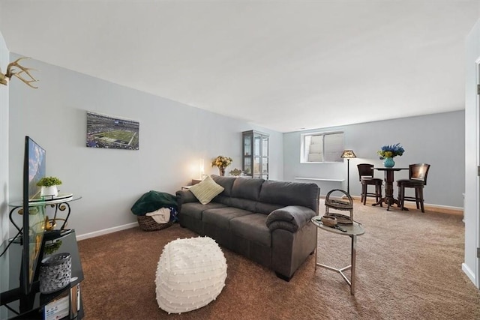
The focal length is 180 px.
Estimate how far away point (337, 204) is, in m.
1.740
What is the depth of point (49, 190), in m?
1.902
